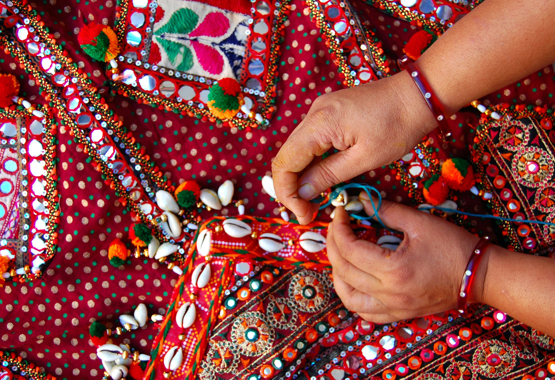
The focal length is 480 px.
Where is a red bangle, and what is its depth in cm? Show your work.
Pixel: (428, 96)
Edges: (403, 55), (450, 135)
Size in pixels = √((450 - 403)² + (135 - 55)²) = 93 px
True size ≈ 6.4 cm
Distance = focal length · true size / size in pixels = 480 · 6.4 / 93 = 33.0 cm
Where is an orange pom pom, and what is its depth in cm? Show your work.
Pixel: (458, 174)
Edges: (445, 161), (471, 187)
Size in pixels = √((471 - 445)² + (187 - 161)²) = 37 px
True size ≈ 3.3 cm
Distance = focal length · true size / size in pixels = 480 · 3.3 / 37 = 42.8 cm
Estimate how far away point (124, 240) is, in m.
0.439
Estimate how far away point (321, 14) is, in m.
0.444
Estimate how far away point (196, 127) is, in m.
0.445
